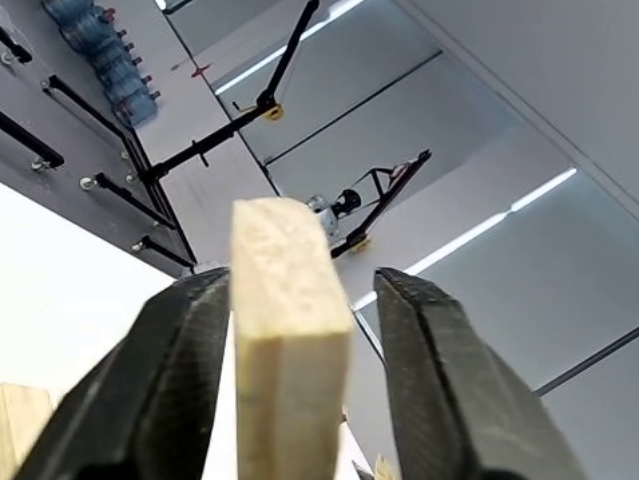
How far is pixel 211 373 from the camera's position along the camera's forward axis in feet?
0.26

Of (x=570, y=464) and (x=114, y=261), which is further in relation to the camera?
(x=114, y=261)

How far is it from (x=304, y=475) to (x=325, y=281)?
39mm

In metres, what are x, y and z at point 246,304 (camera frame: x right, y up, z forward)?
(-0.013, -0.011, 0.070)

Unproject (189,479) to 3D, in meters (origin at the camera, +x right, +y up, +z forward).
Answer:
(-0.023, -0.041, 0.069)

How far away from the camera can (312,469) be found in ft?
0.26

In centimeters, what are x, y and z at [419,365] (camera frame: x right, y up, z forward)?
(1.6, -2.1, 6.7)

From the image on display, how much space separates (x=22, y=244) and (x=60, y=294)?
0.06 meters

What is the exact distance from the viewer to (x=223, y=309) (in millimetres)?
88

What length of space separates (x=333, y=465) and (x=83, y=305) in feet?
1.43

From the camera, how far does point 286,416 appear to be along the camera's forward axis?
7.3cm

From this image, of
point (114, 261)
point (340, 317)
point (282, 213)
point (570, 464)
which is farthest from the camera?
point (114, 261)

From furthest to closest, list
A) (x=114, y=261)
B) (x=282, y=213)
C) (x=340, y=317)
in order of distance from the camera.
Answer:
(x=114, y=261) → (x=282, y=213) → (x=340, y=317)

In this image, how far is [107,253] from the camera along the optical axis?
1.786ft

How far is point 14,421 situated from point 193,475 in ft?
0.85

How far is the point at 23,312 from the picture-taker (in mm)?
348

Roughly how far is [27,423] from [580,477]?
0.32m

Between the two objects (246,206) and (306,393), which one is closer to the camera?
(306,393)

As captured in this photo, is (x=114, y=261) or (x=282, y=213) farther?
(x=114, y=261)

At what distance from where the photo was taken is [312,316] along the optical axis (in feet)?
0.23

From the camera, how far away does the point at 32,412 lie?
0.27 metres

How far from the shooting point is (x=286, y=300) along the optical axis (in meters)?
0.07

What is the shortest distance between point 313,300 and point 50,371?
363mm
